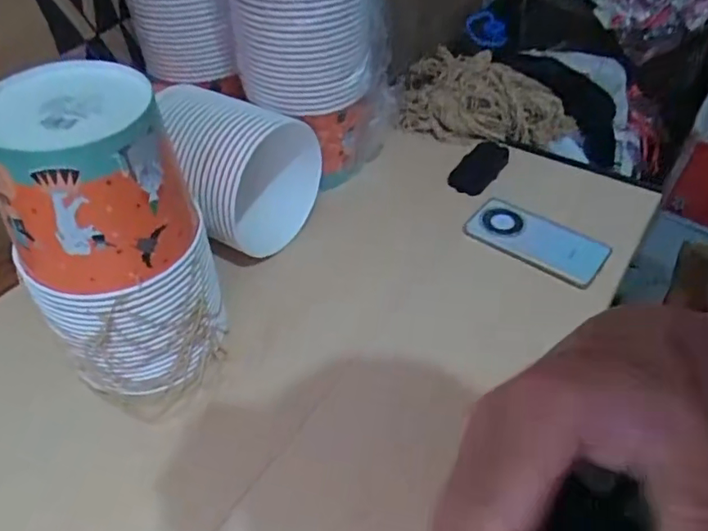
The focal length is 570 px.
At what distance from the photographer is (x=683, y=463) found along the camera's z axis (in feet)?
0.629

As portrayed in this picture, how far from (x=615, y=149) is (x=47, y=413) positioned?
1122mm

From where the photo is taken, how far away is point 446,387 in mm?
576

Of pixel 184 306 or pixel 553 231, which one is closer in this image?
pixel 184 306

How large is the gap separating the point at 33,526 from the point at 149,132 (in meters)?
0.350

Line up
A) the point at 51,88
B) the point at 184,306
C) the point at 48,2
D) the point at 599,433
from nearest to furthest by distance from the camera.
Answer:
the point at 599,433 < the point at 51,88 < the point at 184,306 < the point at 48,2

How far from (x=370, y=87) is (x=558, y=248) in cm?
31.1

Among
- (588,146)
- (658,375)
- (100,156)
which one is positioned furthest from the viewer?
(588,146)

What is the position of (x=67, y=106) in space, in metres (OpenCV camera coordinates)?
(-0.226, -0.125, 0.446)

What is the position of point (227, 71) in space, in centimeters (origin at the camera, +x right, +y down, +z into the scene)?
(-16.2, -25.0, 73.3)

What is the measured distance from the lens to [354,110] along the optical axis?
29.26 inches

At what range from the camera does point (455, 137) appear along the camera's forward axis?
88.6cm

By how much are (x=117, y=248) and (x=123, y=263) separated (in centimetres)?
1.6

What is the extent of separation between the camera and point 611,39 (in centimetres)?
147.3

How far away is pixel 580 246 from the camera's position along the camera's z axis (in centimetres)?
70.1

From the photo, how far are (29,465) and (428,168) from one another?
1.992 feet

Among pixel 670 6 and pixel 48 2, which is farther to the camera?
pixel 670 6

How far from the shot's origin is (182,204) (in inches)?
20.18

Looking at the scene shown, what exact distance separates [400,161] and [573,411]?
671 millimetres

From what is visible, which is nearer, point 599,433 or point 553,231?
point 599,433

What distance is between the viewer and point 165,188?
47.4cm

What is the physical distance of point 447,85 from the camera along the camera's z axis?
0.932m

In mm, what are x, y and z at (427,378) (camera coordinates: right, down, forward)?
(74, 113, 579)
